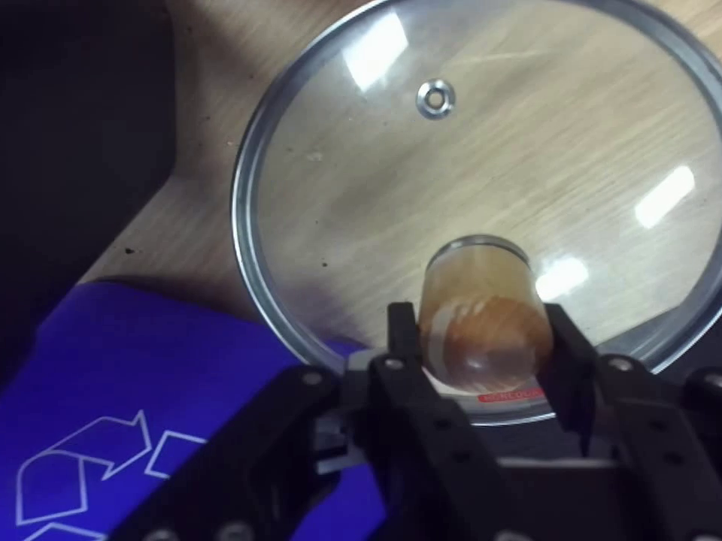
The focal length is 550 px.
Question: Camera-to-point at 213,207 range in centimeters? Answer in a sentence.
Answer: The point at 213,207 sits about 31.1 cm away.

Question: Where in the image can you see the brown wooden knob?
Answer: 484,301

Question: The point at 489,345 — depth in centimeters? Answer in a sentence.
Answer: I'd say 14.4 cm.

